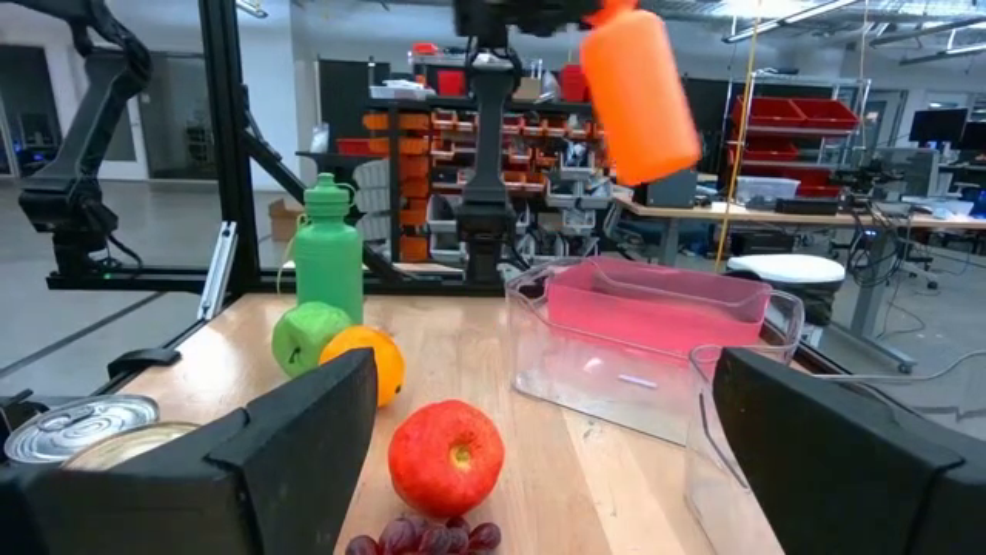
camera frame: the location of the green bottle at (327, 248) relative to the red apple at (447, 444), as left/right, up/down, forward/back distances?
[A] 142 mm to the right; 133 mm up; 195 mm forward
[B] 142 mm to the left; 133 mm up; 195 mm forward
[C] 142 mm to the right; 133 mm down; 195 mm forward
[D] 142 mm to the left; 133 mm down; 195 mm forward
[B] 142 mm to the left; 133 mm up; 195 mm forward
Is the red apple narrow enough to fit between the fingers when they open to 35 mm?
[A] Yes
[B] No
[B] No
